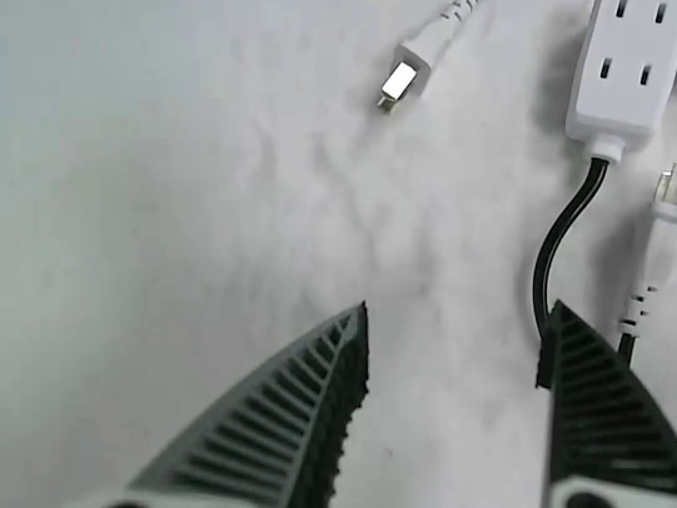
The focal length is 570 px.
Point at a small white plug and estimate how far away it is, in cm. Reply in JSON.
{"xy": [418, 54], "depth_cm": 16.4}
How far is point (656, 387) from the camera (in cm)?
15.0
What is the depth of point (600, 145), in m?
0.158
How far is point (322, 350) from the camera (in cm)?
11.0
